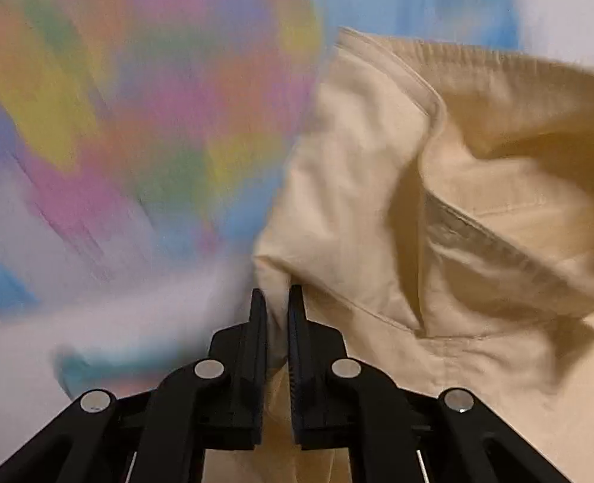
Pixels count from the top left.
Q: Find the depth of pixel column 160, row 293. (in centimeters) Reply in plain English.
A: The distance between the lens and pixel column 160, row 293 is 30.7 cm.
Q: Is the separation between pixel column 164, row 357 and the camera under 20 cm? (yes/no)
A: no
Q: Quick one: depth of pixel column 114, row 268? (in centimeters) Reply in plain English.
A: The picture puts pixel column 114, row 268 at a depth of 28.7 cm.
